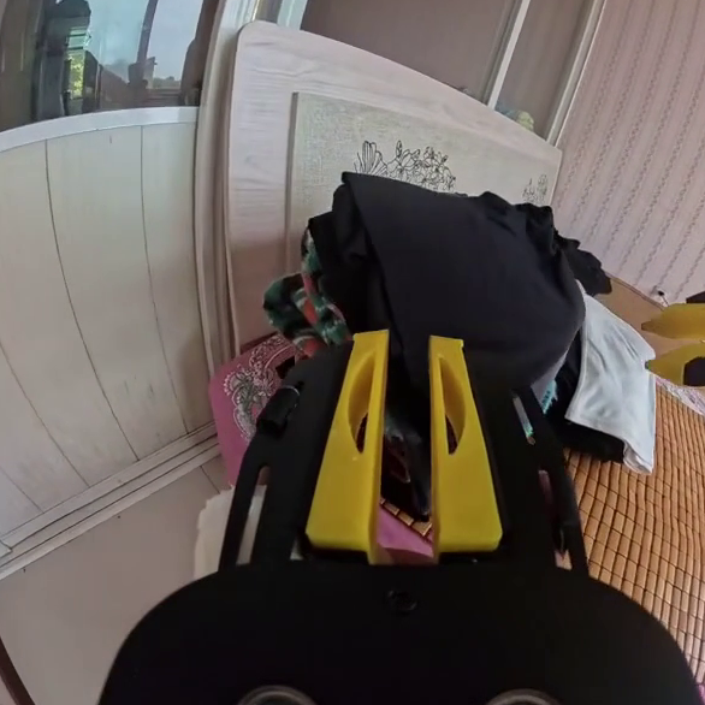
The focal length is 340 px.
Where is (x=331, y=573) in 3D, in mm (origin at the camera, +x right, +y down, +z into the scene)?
(-5, 39, 53)

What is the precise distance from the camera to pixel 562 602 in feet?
0.133

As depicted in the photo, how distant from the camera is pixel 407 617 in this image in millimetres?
45

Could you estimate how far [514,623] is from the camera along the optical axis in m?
0.040

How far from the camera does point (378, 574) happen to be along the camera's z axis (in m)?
0.052

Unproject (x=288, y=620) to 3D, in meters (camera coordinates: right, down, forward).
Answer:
(-0.013, 0.045, 0.047)

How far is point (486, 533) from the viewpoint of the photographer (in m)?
0.060

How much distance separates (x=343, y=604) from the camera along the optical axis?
48 mm

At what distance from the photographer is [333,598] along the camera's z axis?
0.049m

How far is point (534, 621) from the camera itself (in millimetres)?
40

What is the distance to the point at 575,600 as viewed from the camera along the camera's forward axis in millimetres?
40
